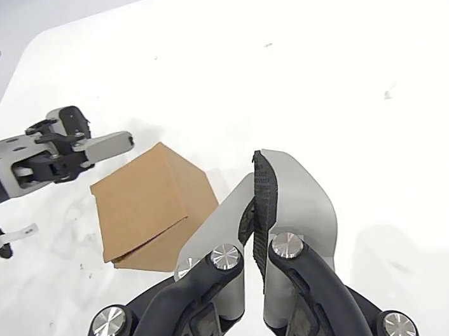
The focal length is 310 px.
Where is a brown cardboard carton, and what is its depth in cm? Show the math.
Location: (152, 204)
Edges: (109, 261), (181, 157)
Size in the image = √((181 - 109)² + (261 - 157)²) = 126 px
Physical size ≈ 11.0 cm
Depth = focal length · physical size / size in the image = 310 · 11.0 / 126 = 27.1 cm
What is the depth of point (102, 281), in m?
0.348
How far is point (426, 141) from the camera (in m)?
0.268
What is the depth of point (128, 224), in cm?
26.7
